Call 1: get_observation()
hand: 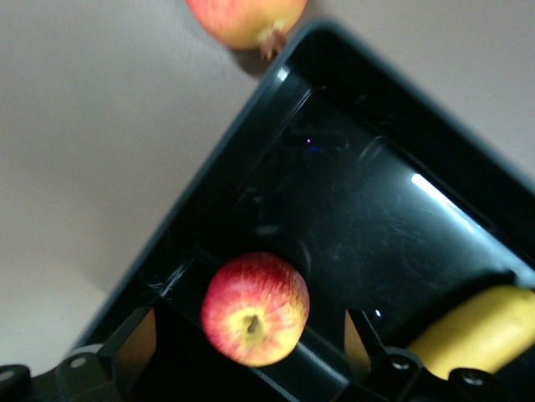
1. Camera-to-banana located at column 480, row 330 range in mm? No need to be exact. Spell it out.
Two hundred fifteen millimetres.
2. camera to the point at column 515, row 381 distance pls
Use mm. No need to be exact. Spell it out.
Two hundred fifty-eight millimetres.
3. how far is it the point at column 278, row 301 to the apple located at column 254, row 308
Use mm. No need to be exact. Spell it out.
Sixteen millimetres.
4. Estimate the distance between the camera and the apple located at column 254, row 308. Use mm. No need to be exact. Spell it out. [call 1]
Two hundred millimetres.
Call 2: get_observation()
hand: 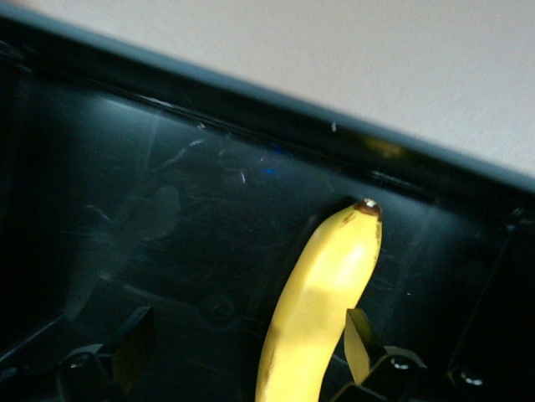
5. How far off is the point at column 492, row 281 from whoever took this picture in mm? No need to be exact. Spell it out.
One hundred ninety-two millimetres.
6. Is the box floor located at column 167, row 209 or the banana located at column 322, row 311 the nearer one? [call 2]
The banana.
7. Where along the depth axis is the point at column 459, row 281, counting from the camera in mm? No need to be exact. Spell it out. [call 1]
Two hundred forty-six millimetres.
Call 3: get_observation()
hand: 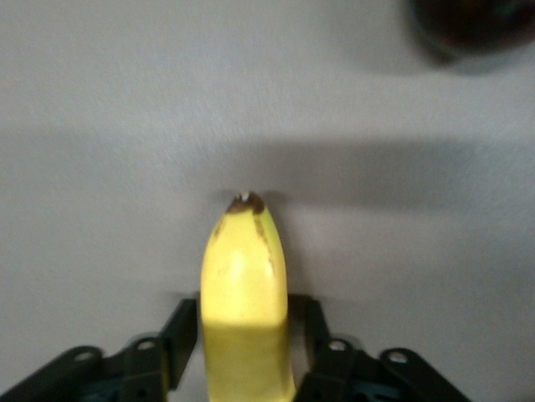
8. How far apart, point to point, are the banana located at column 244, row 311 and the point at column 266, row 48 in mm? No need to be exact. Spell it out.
One hundred twelve millimetres.
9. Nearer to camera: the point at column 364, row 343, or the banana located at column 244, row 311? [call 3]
The banana located at column 244, row 311.
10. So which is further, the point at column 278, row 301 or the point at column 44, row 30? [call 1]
The point at column 44, row 30.
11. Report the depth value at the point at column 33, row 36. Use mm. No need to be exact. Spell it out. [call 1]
Two hundred fifty-seven millimetres.
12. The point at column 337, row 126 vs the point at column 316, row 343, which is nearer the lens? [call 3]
The point at column 316, row 343.
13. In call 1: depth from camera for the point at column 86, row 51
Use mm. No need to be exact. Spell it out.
Two hundred fifty-three millimetres.
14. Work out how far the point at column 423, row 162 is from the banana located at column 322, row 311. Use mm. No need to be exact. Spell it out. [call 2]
One hundred millimetres.
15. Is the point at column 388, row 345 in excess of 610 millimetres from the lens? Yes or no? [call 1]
No.
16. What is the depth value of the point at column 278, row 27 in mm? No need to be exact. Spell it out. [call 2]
One hundred seventy-seven millimetres.
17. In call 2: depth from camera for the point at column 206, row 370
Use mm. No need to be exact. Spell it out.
Two hundred eight millimetres.
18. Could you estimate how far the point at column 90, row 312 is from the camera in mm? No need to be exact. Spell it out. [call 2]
Two hundred three millimetres.
